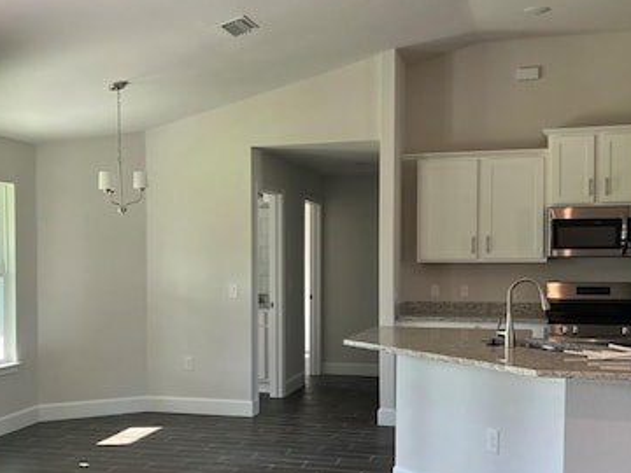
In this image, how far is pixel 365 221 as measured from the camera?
935 cm

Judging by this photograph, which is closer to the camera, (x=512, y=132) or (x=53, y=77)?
(x=53, y=77)

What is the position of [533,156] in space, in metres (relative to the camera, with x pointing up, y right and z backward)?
(0.64, 1.76, -6.59)

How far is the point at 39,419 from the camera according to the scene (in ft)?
21.1

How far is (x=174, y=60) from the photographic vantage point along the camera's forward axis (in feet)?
17.4

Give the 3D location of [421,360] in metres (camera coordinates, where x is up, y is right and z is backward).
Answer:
(-0.74, 0.63, -4.70)

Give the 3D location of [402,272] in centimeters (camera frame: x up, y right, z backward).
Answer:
(-32, 76, -699)

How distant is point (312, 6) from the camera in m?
5.00

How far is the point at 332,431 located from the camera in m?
6.22

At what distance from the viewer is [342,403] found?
24.3 feet

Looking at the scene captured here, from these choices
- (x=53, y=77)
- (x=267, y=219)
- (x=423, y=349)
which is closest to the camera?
(x=423, y=349)

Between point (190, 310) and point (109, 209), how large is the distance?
3.72ft

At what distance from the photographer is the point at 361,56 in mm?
6500

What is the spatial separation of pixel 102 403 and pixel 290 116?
2975 millimetres

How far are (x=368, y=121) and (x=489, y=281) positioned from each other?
174cm

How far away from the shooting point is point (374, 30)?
5.87 metres

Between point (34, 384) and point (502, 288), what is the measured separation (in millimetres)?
4087

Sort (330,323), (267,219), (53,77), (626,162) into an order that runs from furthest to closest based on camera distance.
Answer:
(330,323)
(267,219)
(626,162)
(53,77)

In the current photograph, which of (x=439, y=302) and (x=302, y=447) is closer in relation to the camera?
(x=302, y=447)

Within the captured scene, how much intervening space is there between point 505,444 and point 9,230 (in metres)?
4.26

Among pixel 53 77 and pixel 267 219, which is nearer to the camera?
pixel 53 77

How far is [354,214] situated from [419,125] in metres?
2.47

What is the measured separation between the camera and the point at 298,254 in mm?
8350
